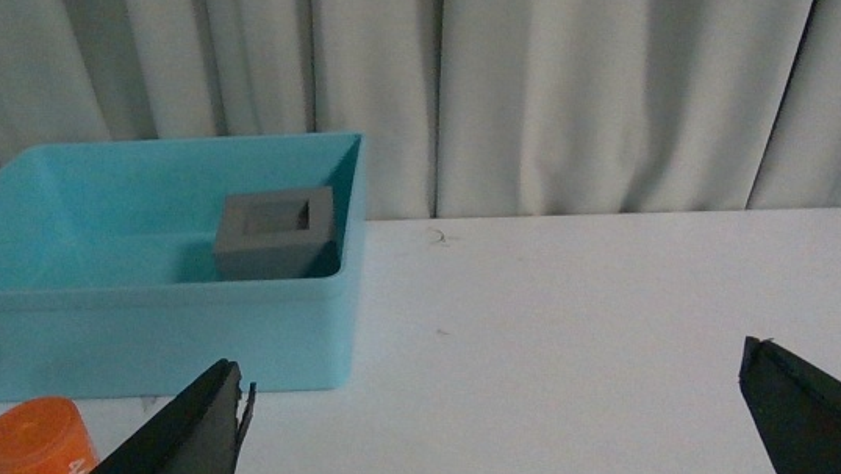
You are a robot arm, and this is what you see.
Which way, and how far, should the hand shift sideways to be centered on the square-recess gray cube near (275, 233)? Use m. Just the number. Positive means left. +0.114
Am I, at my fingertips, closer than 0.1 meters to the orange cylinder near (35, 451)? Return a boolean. False
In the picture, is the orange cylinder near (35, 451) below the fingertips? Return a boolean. True
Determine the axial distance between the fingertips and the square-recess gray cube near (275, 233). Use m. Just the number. 0.323
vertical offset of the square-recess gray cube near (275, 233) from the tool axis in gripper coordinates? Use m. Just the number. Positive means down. +0.169
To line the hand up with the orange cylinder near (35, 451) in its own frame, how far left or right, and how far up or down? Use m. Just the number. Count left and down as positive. (+0.194, +0.176)
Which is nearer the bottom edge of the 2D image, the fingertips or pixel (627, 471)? Pixel (627, 471)
